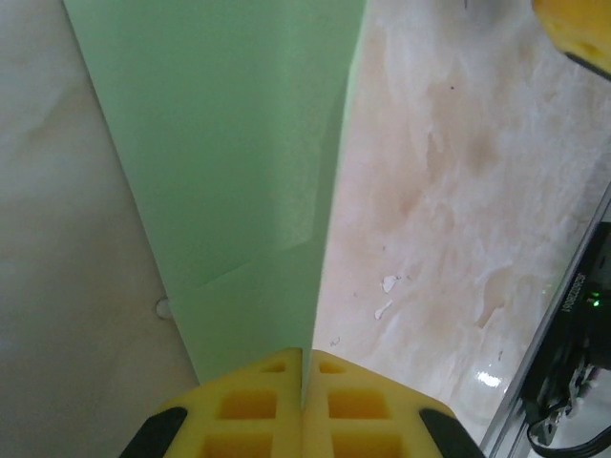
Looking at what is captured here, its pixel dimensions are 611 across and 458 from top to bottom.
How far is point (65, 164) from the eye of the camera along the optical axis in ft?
0.233

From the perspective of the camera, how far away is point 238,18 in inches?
3.47

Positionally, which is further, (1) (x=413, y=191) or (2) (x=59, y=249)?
(1) (x=413, y=191)

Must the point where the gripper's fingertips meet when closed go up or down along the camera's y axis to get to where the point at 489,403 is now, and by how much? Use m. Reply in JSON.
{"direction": "down", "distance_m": 0.066}

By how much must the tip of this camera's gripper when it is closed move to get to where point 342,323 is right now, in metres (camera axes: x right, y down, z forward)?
(0.014, -0.003, 0.033)

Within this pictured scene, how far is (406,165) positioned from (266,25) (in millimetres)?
72

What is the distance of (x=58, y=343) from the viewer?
0.073 meters

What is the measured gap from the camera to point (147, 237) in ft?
0.271

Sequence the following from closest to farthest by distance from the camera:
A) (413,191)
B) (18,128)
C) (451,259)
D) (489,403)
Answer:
(18,128) → (413,191) → (451,259) → (489,403)

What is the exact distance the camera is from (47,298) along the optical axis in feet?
0.234

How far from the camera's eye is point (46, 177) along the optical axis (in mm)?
69

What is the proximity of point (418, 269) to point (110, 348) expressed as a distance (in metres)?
0.116

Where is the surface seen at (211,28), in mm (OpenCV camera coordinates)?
(-20, -46, 84)

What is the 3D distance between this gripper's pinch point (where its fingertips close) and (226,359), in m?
0.020

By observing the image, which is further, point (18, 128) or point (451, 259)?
point (451, 259)

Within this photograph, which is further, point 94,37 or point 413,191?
point 413,191

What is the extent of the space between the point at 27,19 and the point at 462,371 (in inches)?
8.32

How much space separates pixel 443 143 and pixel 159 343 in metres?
0.130

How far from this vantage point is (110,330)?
7.9 cm

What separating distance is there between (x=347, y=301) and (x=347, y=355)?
2.0 cm

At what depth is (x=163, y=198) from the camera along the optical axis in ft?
0.273

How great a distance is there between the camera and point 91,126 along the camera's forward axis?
73 mm

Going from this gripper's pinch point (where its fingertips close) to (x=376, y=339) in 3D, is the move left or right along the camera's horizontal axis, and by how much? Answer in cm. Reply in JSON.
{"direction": "right", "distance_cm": 2.8}

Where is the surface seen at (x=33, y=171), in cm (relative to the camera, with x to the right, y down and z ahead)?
(-4.8, -1.1, 6.8)

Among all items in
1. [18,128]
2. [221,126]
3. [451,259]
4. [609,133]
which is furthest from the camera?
[609,133]

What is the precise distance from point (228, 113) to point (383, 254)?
77 mm

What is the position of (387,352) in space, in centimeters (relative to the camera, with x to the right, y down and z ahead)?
(3.4, 4.7, 14.6)
